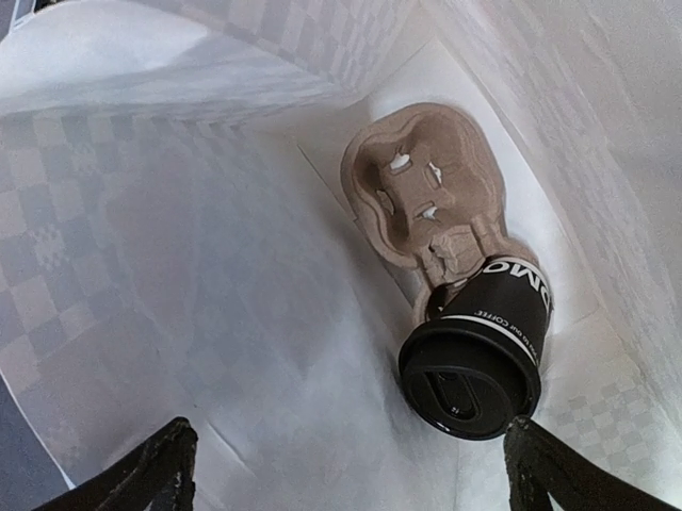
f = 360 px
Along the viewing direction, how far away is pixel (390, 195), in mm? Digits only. 268
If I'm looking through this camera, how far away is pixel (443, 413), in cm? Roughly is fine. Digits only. 20
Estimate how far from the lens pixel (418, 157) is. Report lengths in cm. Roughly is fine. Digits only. 26
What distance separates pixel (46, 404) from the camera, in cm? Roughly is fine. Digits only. 6
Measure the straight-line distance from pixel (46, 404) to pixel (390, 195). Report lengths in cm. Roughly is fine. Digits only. 25
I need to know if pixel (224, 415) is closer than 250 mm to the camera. Yes
